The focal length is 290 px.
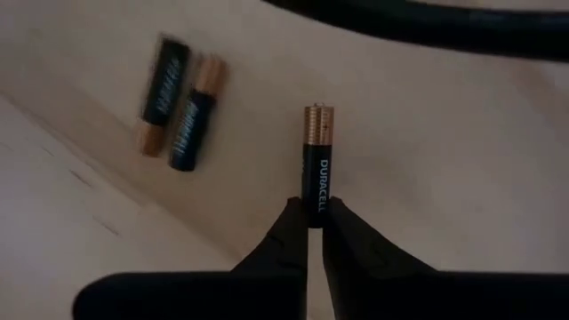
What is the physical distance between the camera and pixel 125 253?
4.66 inches

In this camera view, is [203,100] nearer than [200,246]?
Yes

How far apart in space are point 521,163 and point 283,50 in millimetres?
102

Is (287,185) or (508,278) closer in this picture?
(508,278)

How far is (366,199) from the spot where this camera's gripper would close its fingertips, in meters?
0.023

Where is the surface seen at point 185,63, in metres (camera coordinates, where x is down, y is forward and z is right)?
(-0.034, 0.099, -0.035)

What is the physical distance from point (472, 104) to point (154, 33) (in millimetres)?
120

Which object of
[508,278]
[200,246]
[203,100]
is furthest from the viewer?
[200,246]

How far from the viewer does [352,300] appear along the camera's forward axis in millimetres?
68

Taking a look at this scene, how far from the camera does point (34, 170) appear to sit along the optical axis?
0.366 ft

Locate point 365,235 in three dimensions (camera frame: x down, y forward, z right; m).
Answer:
(0.019, 0.074, 0.020)

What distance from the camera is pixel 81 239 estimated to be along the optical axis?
117mm

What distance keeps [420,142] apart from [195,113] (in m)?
0.084

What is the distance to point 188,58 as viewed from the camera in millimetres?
101

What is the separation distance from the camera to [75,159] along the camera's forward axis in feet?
0.364

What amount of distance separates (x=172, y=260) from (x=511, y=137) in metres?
0.144

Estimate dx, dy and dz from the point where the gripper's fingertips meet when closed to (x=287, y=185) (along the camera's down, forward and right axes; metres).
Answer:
(-0.010, 0.004, -0.010)

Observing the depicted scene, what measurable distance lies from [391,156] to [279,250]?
0.066m

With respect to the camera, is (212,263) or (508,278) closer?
(508,278)

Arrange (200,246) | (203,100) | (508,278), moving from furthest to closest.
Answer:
1. (200,246)
2. (203,100)
3. (508,278)

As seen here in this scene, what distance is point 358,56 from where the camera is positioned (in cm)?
10.4

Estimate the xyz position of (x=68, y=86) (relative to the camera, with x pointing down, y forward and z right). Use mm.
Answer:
(-28, 106, -81)

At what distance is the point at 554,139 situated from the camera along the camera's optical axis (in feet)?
0.361

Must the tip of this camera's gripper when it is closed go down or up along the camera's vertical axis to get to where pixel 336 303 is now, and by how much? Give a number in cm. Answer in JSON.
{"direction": "down", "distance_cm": 2.1}

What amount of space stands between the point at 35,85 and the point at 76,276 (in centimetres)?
7.8

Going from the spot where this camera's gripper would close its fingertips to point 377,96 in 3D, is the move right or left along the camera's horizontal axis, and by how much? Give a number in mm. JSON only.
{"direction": "right", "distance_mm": 24}

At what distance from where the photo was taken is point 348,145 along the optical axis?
0.362 feet
